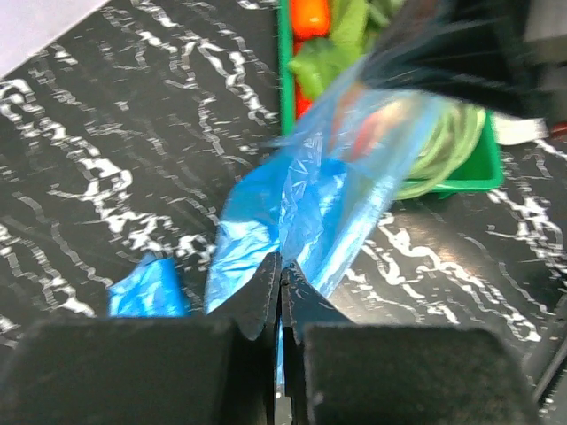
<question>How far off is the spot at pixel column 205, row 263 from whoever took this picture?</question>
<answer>About 15.7in</answer>
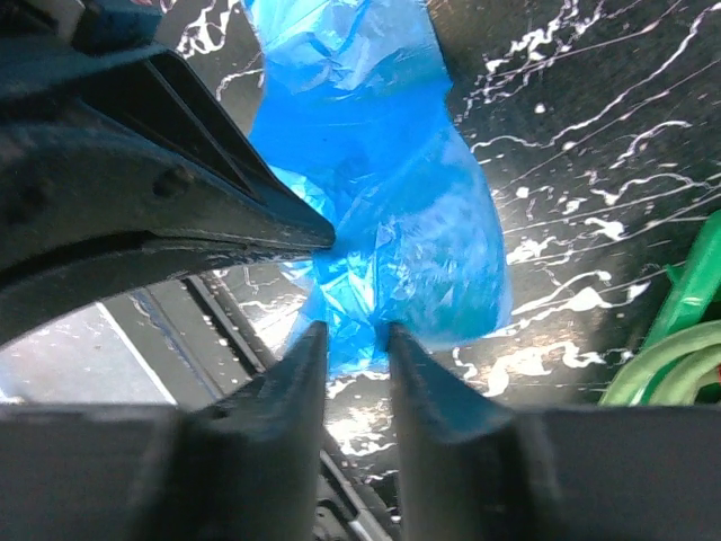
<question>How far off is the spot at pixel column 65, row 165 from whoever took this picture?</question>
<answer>About 2.5in</answer>
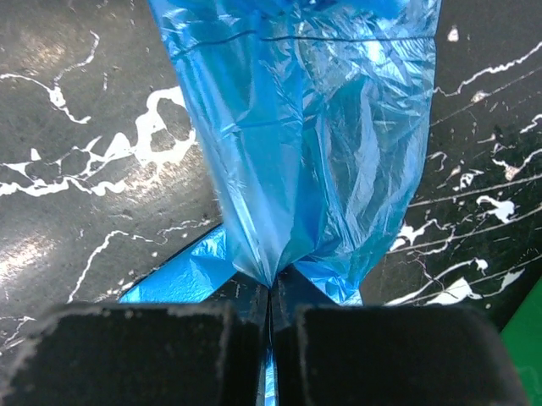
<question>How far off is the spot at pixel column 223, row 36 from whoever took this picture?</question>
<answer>About 3.9in</answer>
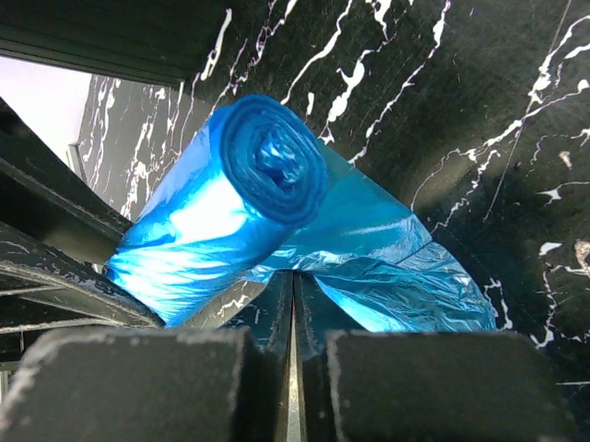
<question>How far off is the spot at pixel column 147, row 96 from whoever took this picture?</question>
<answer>About 13.5in</answer>
